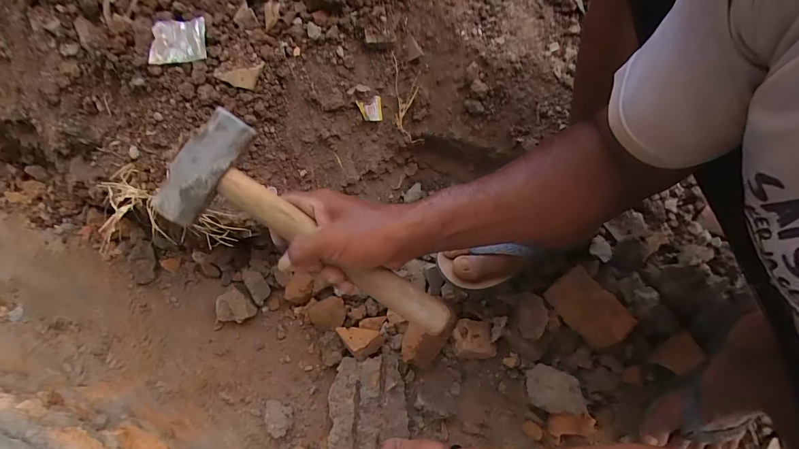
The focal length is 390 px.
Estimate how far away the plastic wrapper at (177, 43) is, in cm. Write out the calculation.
Edge pixels: (148, 54), (206, 54)
Actual size across the line of sight ≈ 7.7 cm
Size in the image = 206 − 148 = 58 px
Distance = focal length × actual size / size in the image = 390 × 7.7 / 58 = 51.8 cm
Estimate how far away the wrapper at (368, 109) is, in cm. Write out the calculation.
Edge pixels: (355, 102), (381, 102)
Actual size across the line of sight ≈ 3.7 cm
Size in the image = 381 − 355 = 26 px
Distance = focal length × actual size / size in the image = 390 × 3.7 / 26 = 55.5 cm
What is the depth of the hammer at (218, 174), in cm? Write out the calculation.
Edge pixels: (203, 126), (438, 335)
Actual size across the line of sight ≈ 28.4 cm
Size in the image = √((438 − 203)² + (335 − 126)²) = 314 px
Distance = focal length × actual size / size in the image = 390 × 28.4 / 314 = 35.3 cm
